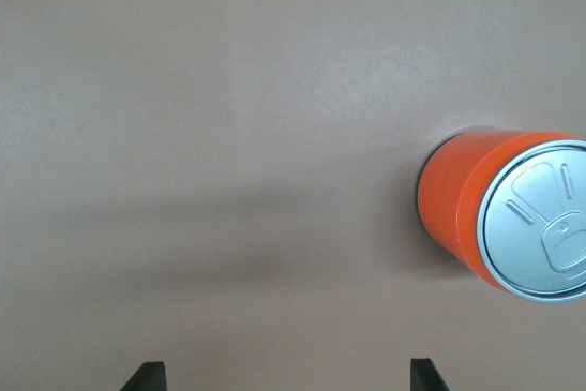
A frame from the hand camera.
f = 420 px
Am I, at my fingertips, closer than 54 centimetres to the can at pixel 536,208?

yes

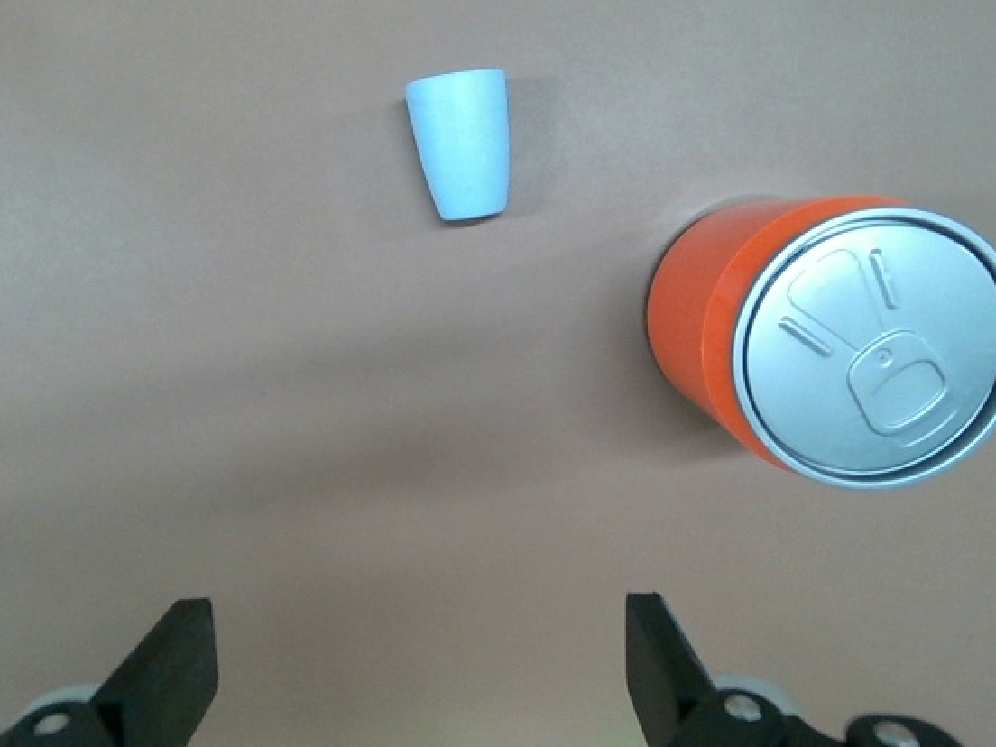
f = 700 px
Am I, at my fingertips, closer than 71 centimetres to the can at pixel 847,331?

yes

